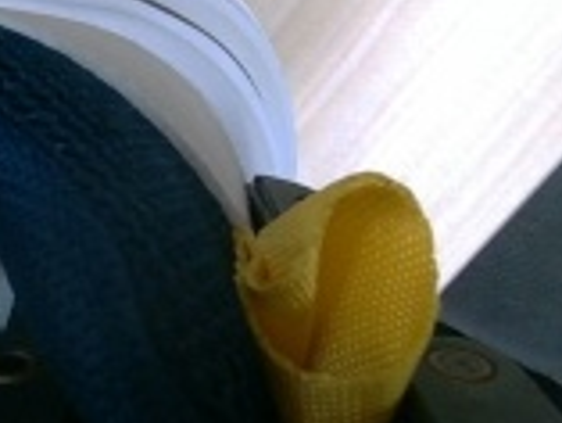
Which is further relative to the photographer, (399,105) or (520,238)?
(520,238)

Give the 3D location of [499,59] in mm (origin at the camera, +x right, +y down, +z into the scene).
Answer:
(68, -49, 265)

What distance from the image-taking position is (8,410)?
0.215ft

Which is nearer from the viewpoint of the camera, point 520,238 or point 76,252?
point 76,252

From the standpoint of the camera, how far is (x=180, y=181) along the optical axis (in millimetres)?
76

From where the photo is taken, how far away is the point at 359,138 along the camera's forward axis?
10.27 inches

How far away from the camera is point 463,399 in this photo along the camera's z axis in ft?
0.248

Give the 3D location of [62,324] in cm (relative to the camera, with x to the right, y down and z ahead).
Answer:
(-1.9, 1.0, 6.7)

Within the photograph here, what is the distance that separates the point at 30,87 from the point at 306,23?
180 mm

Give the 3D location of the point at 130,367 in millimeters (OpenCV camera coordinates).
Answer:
(-13, 13, 66)

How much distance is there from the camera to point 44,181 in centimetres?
6.8

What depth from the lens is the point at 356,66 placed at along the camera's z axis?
252 millimetres

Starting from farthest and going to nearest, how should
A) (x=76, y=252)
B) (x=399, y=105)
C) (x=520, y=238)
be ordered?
(x=520, y=238)
(x=399, y=105)
(x=76, y=252)

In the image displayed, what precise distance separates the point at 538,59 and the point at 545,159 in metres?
0.035

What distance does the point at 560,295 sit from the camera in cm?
42.2

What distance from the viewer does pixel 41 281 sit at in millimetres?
67

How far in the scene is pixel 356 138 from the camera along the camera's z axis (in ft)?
0.855

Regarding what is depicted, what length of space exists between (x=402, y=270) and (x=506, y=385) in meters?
0.014

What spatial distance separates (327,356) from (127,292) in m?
0.021

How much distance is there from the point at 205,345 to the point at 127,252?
0.011 m

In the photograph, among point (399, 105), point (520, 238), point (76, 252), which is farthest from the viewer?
point (520, 238)
